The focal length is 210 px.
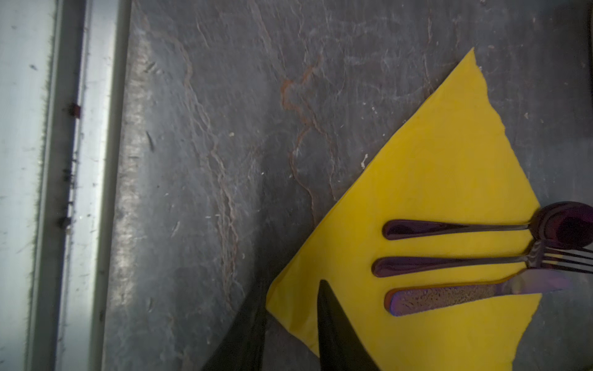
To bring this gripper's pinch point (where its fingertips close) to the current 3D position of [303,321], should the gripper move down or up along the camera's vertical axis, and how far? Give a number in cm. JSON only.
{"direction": "down", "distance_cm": 1.8}

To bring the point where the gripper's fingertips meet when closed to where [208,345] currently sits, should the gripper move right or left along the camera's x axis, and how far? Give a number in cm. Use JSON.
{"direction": "left", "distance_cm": 3.6}

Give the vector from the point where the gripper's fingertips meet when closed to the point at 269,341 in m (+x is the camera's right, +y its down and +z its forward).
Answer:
(-0.010, 0.025, 0.007)

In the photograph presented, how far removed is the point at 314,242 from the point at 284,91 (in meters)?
0.073

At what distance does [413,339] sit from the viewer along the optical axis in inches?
5.21

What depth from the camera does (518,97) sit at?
0.559 feet

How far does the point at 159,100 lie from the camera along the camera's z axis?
0.280 feet

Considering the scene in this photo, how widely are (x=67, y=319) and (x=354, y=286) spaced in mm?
125

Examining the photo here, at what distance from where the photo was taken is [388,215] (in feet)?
0.405

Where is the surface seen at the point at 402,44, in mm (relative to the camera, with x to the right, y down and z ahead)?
(69, -77, 128)

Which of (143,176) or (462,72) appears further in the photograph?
(462,72)

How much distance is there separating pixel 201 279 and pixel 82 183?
5.7cm

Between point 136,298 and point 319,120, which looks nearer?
point 136,298

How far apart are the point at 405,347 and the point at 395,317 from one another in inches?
0.84

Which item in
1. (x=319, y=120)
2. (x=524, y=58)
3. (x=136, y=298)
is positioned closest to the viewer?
(x=136, y=298)

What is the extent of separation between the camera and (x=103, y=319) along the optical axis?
0.262 ft

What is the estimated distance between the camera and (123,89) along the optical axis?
0.081 meters

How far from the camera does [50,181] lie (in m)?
0.075

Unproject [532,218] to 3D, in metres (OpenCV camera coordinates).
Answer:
(0.203, 0.032, 0.174)

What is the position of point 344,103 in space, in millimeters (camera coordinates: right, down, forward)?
(30, -38, 115)

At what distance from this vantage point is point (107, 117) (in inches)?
3.14

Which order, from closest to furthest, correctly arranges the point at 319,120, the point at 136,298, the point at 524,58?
the point at 136,298
the point at 319,120
the point at 524,58

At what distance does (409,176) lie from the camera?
0.419ft

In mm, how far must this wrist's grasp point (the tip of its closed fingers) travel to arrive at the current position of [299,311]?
18

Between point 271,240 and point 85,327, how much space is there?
0.249 feet

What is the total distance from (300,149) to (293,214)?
0.031m

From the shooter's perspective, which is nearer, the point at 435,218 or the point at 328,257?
the point at 328,257
